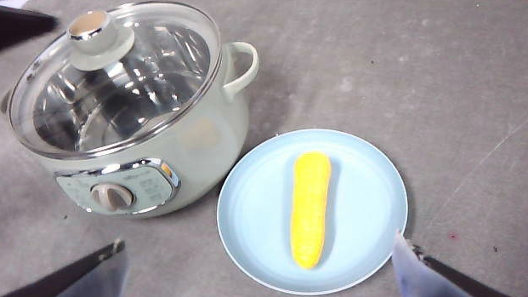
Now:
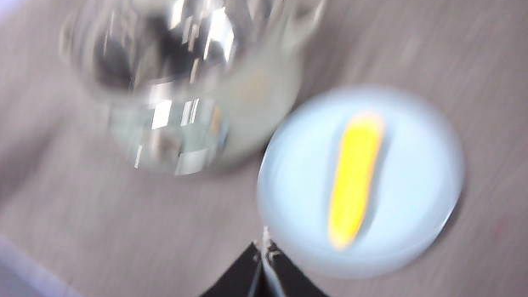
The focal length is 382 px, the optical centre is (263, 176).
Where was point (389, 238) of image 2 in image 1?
[351, 260]
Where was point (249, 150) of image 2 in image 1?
[205, 189]
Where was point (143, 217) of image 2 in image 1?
hidden
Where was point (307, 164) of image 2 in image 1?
[265, 194]
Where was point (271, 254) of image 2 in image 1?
on the gripper
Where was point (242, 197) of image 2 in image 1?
[203, 234]
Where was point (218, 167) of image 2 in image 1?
[176, 206]
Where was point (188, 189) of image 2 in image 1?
[147, 232]
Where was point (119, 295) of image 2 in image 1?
out of view
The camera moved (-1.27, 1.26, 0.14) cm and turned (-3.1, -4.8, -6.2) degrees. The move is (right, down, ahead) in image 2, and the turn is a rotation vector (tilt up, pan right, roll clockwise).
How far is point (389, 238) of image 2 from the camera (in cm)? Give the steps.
In image 1: (351, 260)
Lens distortion: small
Corrected for the turn = (351, 260) rotated by (3.1, 4.8, 6.2) degrees = (376, 251)
Shift in x = 376 - 389 = -13 px
Pixels from centre = 376 - 263 = 113 px
Depth = (focal length · move right - pixels from centre · move ahead) / shift = (382 · (-1.27) - 113 · 0.14) / (-13) = (-485.14 - 15.82) / (-13) = -500.96 / (-13) = 38.5 cm
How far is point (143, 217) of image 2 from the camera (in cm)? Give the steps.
In image 1: hidden, so can't triangulate
Estimated depth ≈ 45.4 cm
